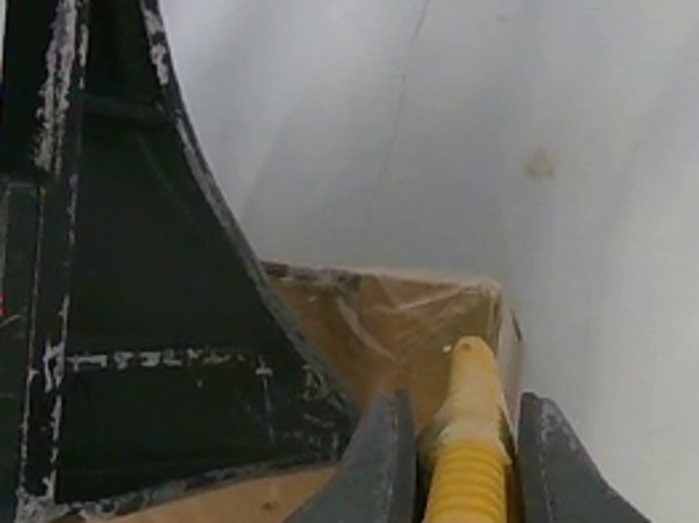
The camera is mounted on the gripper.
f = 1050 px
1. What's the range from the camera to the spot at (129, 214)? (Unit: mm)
173 millimetres.
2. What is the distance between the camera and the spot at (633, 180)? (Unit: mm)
269 millimetres.
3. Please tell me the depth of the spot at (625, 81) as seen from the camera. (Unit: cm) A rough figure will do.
28 centimetres.
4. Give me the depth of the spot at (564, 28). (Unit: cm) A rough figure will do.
29 centimetres.
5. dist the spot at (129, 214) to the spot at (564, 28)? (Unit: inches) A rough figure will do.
6 inches.
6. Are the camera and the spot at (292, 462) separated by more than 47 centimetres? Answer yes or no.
No.
